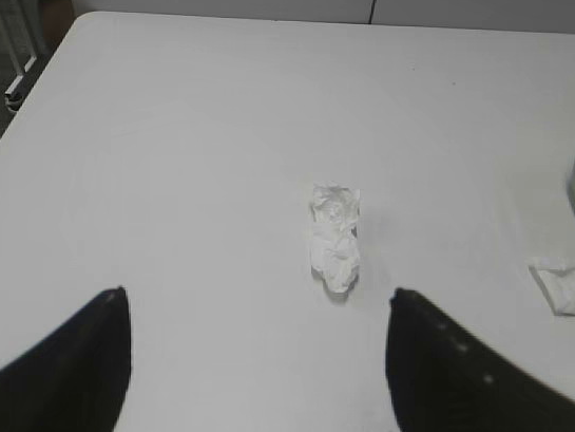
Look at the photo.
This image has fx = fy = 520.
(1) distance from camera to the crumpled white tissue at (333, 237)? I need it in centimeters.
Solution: It's roughly 40.6 cm from the lens.
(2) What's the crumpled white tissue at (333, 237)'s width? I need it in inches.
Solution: 1.4 in
